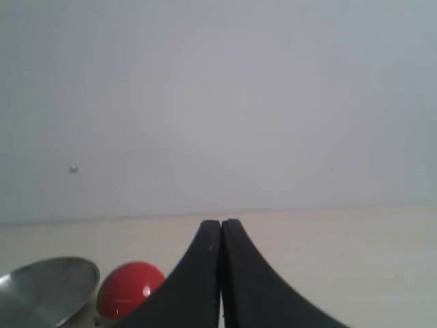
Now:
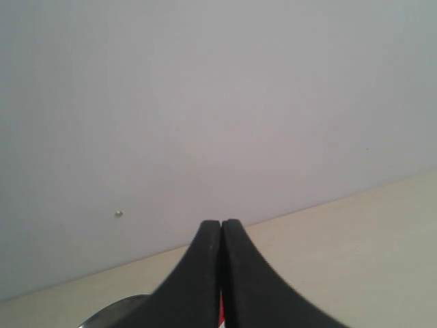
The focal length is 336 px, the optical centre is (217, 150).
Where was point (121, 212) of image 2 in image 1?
[76, 167]
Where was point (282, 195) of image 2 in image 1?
[242, 194]
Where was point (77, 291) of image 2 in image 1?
[9, 237]
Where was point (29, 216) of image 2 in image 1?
out of view
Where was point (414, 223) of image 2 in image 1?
[356, 249]
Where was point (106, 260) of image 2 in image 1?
[48, 213]
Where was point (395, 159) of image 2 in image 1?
[354, 187]
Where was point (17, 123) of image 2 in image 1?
out of view
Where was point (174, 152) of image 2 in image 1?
[149, 124]
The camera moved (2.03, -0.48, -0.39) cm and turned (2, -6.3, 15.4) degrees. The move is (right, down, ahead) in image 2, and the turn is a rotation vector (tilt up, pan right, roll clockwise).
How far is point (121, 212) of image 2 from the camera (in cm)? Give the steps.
Match in image 1: (76, 167)
Lens distortion: small
Without the rotation = (76, 167) rotated by (-2, 6.3, -15.4) degrees = (127, 209)
Parallax in x = 127 - 121 = 6 px, too small to triangulate
Estimated depth ≈ 75.6 cm
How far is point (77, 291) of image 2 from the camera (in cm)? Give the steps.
Match in image 1: (9, 237)
Lens distortion: small
Without the rotation = (9, 237) rotated by (-2, 6.3, -15.4) degrees = (85, 290)
Parallax in x = 85 - 77 = 8 px, too small to triangulate
Estimated depth ≈ 76.4 cm
